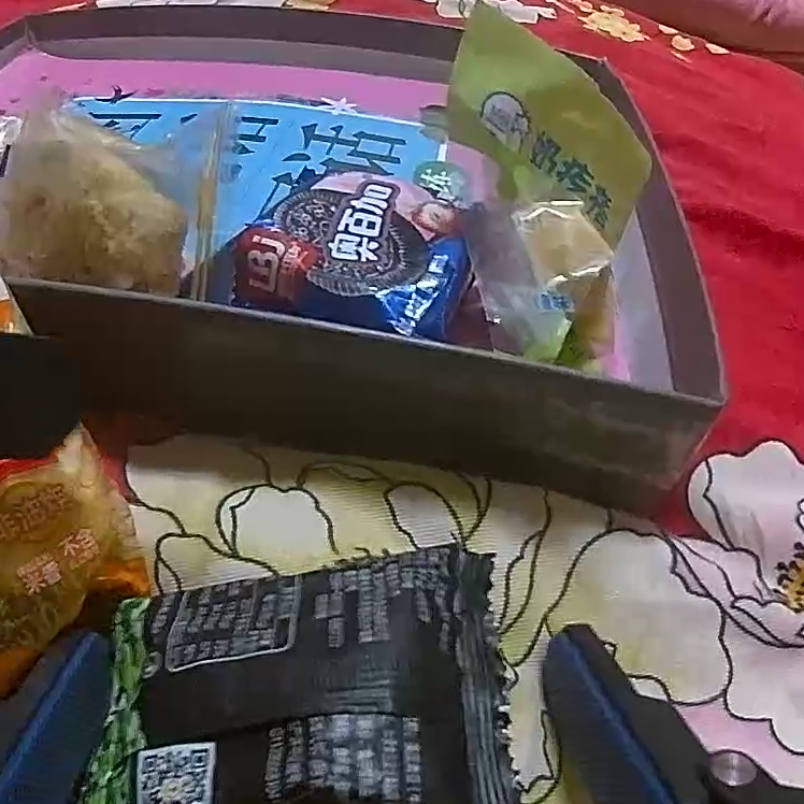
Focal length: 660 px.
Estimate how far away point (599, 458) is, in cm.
12.7
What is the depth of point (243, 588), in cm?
10.5
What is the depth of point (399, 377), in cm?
12.2
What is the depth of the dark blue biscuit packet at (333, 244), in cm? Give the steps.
Real size: about 5.1 cm
Edges: (246, 228), (469, 269)
Apparent size = sqrt((469 - 246)^2 + (269 - 228)^2) = 227 px
Distance from the camera = focal length * real size / apparent size = 660 * 5.1 / 227 = 14.8 cm
